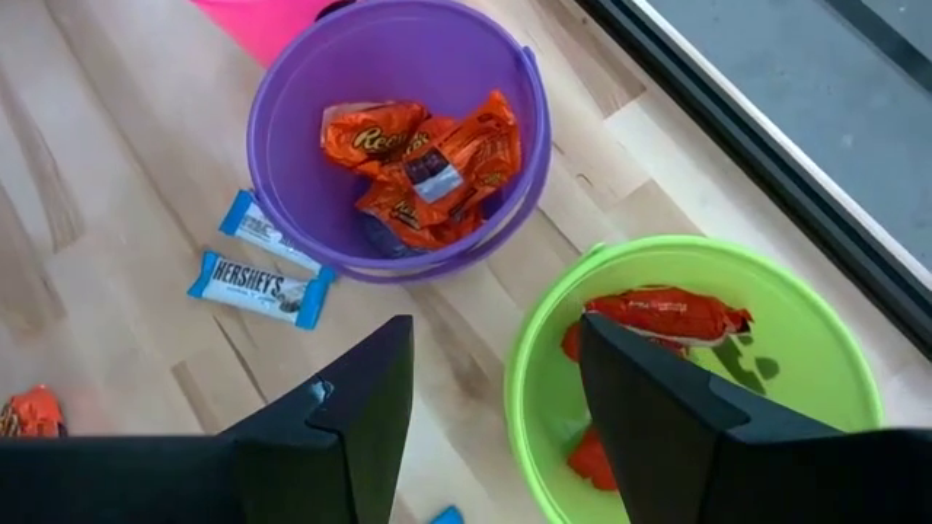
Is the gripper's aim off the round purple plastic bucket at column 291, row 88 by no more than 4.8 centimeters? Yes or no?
No.
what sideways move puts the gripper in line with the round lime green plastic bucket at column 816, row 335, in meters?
0.141 meters right, more or less.
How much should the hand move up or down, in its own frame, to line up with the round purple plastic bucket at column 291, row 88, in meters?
It's 0.053 meters up.
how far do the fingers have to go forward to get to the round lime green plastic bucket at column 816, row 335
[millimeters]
That'd be 82 millimeters.
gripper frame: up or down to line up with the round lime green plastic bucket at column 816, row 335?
Move down.
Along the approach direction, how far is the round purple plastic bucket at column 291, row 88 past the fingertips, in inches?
6.8 inches.
